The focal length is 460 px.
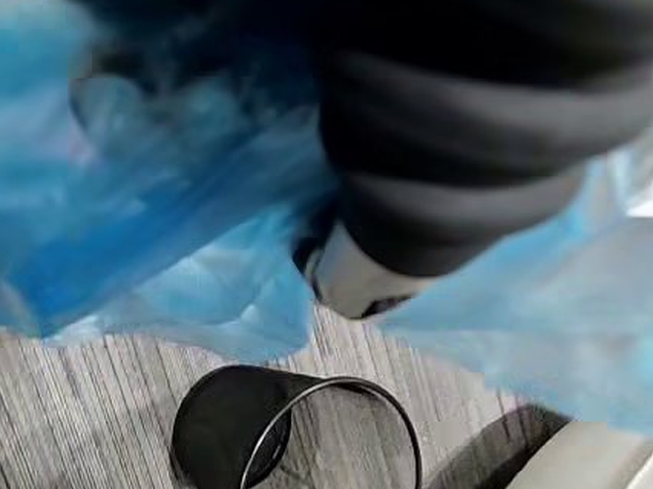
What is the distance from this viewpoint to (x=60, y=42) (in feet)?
0.247

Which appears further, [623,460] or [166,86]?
[623,460]

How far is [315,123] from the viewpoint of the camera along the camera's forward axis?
8.2 cm

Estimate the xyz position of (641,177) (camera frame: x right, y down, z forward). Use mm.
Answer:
(93, -20, 150)

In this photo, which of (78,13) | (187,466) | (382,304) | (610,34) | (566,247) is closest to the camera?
(610,34)

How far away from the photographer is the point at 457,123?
0.057m

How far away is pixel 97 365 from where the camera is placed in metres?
0.561

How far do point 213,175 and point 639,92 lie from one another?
6.5 cm

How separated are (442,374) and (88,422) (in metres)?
0.634

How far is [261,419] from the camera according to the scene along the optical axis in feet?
1.549

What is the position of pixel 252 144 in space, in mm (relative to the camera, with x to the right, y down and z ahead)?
(-14, -19, 86)

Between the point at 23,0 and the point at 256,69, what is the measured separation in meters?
0.040

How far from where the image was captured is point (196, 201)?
0.092m

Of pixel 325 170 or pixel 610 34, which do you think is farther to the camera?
pixel 325 170

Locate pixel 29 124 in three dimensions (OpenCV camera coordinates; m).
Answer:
(-0.057, -0.023, 0.085)

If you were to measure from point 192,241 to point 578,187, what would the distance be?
0.070 meters

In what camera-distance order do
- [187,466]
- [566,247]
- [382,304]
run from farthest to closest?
[187,466], [566,247], [382,304]

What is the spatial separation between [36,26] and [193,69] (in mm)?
26

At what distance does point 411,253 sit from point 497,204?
16 millimetres

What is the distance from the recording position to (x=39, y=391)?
1.722ft

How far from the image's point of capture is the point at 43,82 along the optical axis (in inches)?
3.16

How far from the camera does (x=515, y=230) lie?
0.070m

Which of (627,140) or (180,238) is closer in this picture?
(627,140)
